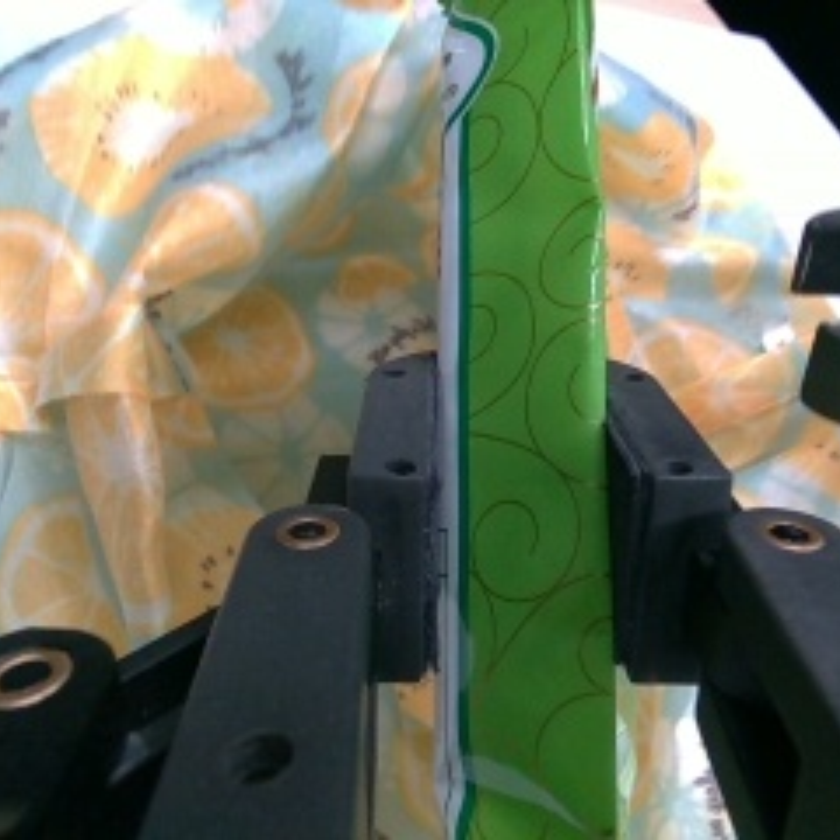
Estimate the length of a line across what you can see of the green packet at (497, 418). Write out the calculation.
True size ≈ 1.7 cm
Edges: (442, 418), (600, 418)
Size in the image = 600 - 442 = 158 px
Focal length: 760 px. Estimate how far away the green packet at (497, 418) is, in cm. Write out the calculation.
Depth = focal length × true size / size in the image = 760 × 1.7 / 158 = 8.2 cm
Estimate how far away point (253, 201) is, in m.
0.170
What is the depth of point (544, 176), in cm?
8.3
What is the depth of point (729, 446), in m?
0.236
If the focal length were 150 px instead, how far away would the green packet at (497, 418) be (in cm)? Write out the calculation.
Depth = focal length × true size / size in the image = 150 × 1.7 / 158 = 1.6 cm
